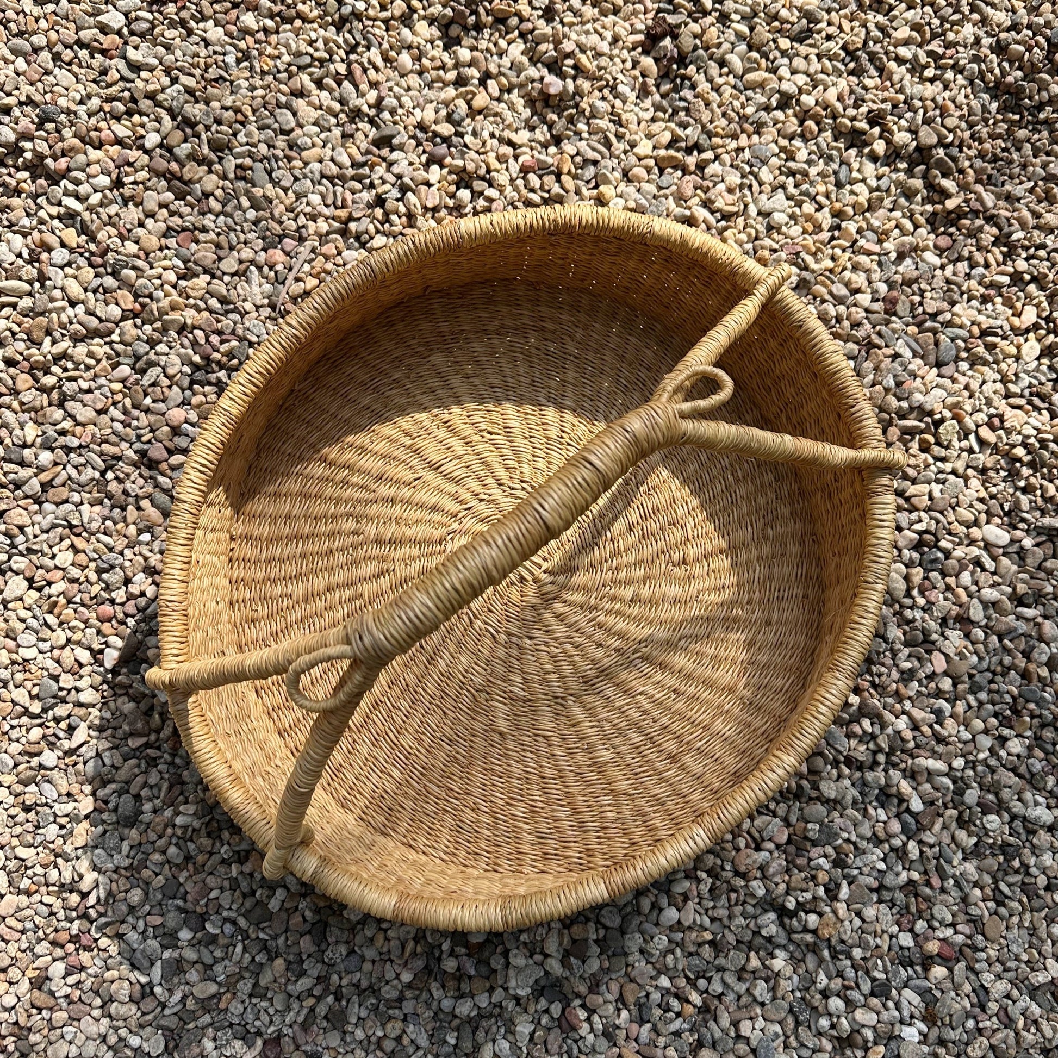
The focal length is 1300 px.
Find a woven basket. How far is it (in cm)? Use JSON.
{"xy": [523, 568], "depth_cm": 81.1}
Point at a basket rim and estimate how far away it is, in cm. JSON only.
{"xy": [714, 814], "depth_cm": 70.7}
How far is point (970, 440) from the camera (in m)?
0.850
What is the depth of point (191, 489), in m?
0.746
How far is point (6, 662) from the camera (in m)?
0.826
